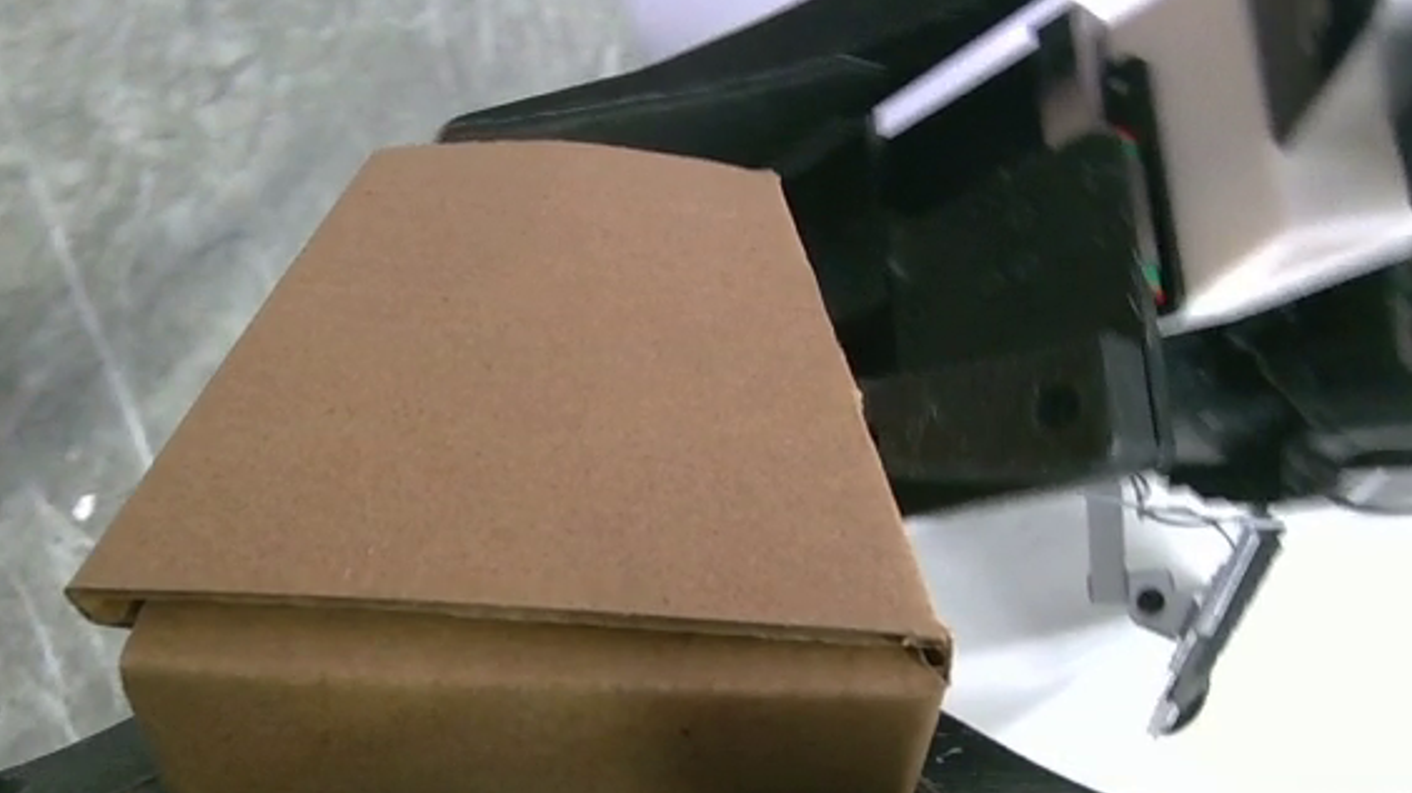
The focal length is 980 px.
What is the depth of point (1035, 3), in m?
0.172
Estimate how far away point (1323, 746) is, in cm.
112.1
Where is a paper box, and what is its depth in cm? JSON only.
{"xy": [534, 664], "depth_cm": 6.5}
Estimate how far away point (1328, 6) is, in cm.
14.5
